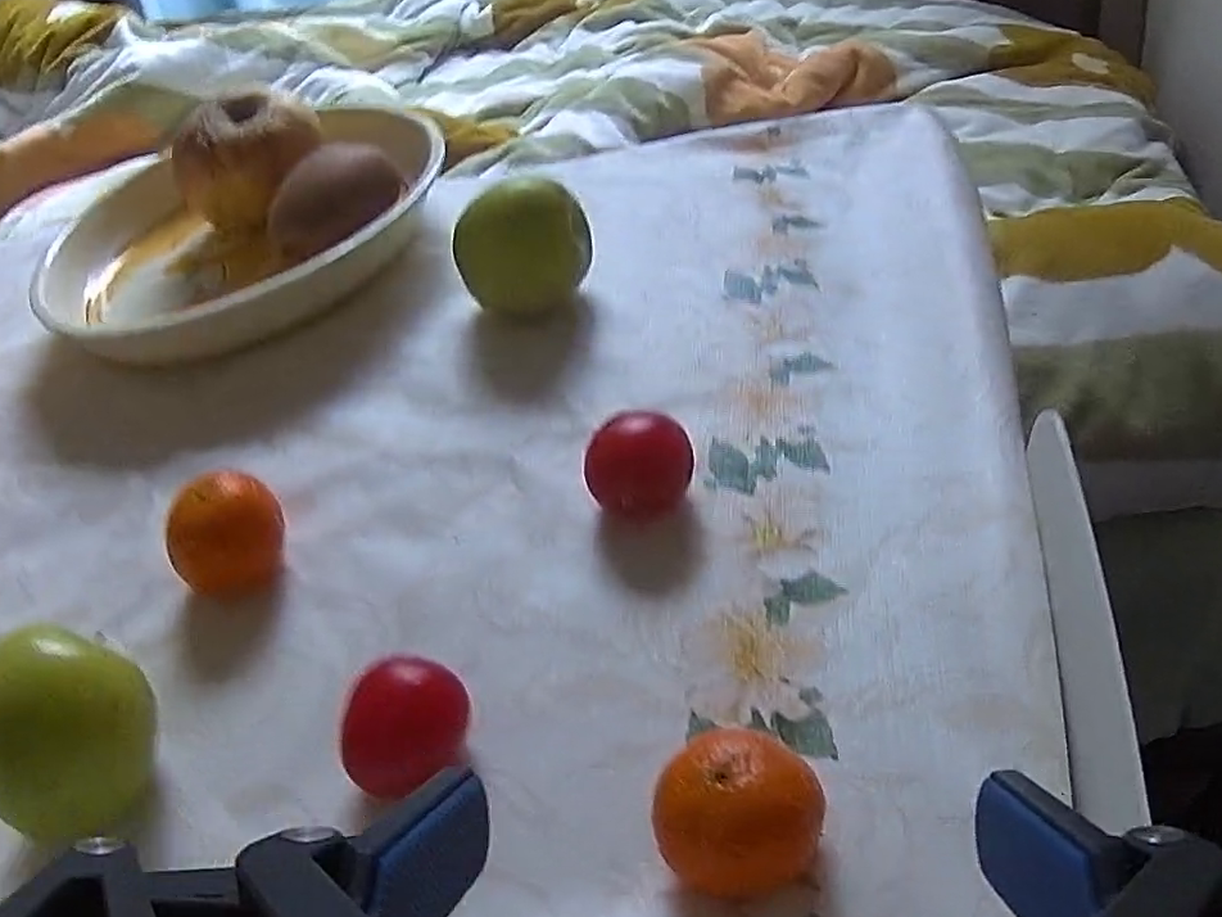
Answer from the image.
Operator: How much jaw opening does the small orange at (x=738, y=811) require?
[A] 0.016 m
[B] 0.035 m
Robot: B
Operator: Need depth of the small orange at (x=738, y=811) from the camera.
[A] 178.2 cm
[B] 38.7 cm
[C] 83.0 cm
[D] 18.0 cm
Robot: D
